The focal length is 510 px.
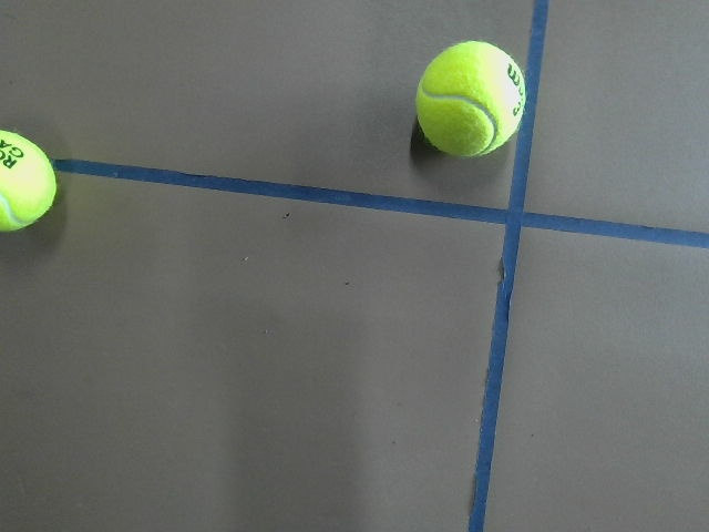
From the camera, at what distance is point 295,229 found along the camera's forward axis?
36.5 centimetres

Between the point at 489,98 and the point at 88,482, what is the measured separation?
379 mm

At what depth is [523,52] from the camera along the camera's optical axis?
1.168 ft

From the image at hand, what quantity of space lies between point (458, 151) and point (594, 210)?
10.8 centimetres

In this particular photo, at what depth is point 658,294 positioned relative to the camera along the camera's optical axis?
0.346 m

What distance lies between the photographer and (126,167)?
14.74 inches

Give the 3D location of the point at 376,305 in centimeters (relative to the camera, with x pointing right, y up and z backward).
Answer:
(1.4, -2.9, -35.9)

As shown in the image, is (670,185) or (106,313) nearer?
(670,185)

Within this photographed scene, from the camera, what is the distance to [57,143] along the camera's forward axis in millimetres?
379

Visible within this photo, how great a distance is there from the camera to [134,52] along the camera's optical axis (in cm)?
37.7

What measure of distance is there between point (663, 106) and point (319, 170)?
0.785 ft

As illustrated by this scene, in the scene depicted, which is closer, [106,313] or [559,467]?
[559,467]

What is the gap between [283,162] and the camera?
1.202 feet

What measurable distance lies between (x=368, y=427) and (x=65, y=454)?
221 mm

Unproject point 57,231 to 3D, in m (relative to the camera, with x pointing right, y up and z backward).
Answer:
(-0.220, 0.025, -0.377)

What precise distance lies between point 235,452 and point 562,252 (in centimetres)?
26.8

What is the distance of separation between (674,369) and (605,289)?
2.75 inches

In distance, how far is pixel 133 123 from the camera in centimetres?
37.5

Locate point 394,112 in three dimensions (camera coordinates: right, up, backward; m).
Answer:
(0.028, 0.107, -0.362)

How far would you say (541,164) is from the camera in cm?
35.3
